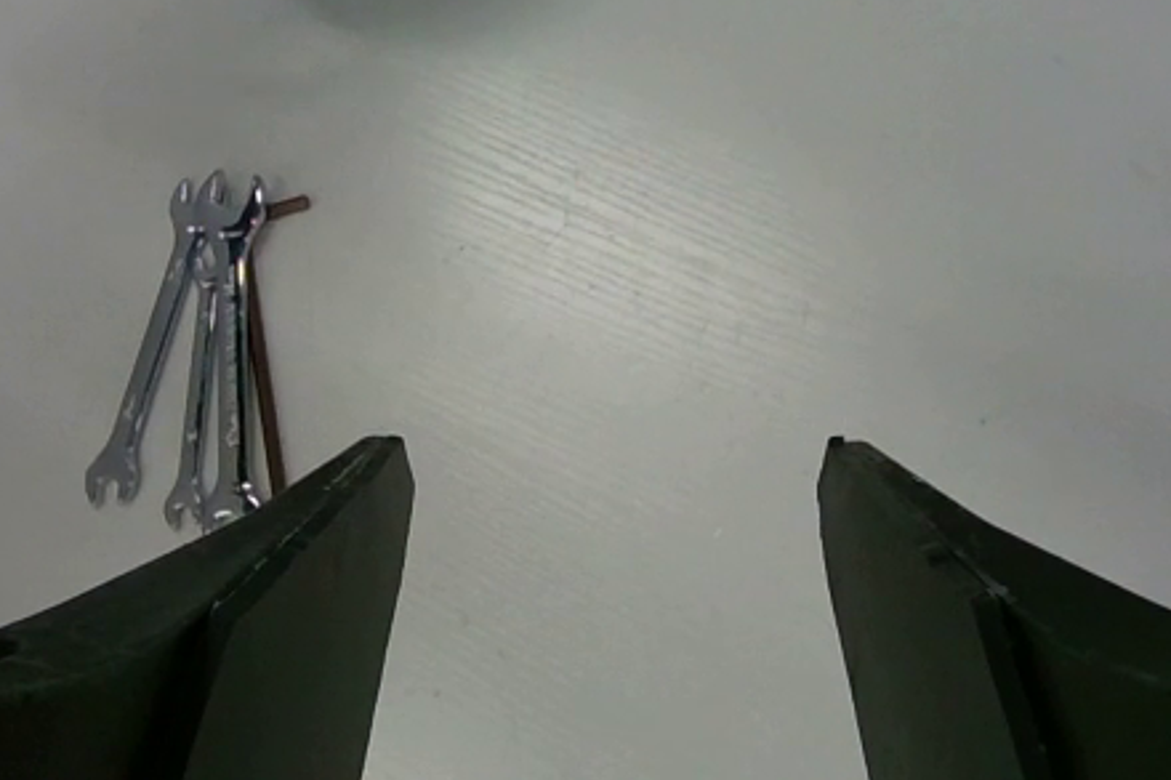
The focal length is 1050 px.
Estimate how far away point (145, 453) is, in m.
0.401
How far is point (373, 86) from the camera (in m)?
0.430
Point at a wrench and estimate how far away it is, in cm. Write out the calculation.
Pixel: (118, 464)
Edge pixels: (111, 482), (193, 220)
Apparent span = √((193 − 111)² + (482 − 220)²) = 275 px
Real span ≈ 10.6 cm
Depth = focal length × real span ÷ apparent span = 1050 × 10.6 ÷ 275 = 40.5 cm
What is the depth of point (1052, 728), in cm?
7.0
